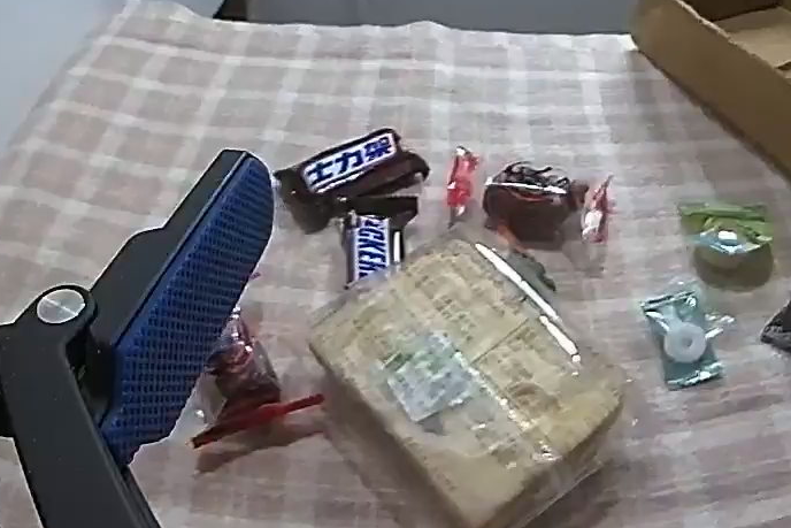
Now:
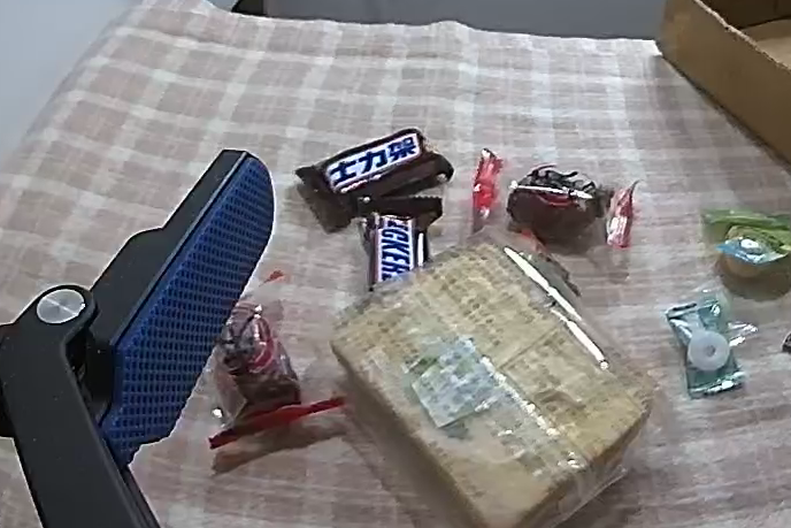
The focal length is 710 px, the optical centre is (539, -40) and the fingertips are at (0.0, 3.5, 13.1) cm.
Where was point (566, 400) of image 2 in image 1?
[538, 394]
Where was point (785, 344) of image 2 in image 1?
[763, 335]
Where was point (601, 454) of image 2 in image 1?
[575, 447]
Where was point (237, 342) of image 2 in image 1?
[216, 344]
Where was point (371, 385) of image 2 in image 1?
[347, 382]
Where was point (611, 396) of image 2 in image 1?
[582, 389]
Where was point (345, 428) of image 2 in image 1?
[324, 425]
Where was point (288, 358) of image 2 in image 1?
[266, 358]
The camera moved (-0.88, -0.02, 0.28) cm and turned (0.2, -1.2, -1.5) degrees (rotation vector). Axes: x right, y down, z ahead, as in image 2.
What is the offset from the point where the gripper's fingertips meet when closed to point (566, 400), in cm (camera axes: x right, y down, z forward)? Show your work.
In image 1: (538, 394)
Lens distortion: too large to triangulate
Estimated depth ≈ 20.6 cm
Right of the camera ≈ 0.9 cm
Down from the camera ≈ 14.8 cm
Offset = (right, down, depth) - fingertips = (0.9, 14.8, 20.6) - (0.0, 3.5, 13.1) = (0.9, 11.3, 7.5) cm
Would closing now pinch that exact spot? no
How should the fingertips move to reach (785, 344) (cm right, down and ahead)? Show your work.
In image 1: (763, 335)
Lens distortion: too large to triangulate
Estimated depth ≈ 27.4 cm
Right of the camera ≈ 11.2 cm
Down from the camera ≈ 17.4 cm
Offset = (right, down, depth) - fingertips = (11.2, 17.4, 27.4) - (0.0, 3.5, 13.1) = (11.2, 13.9, 14.3) cm
Would closing now pinch that exact spot? no
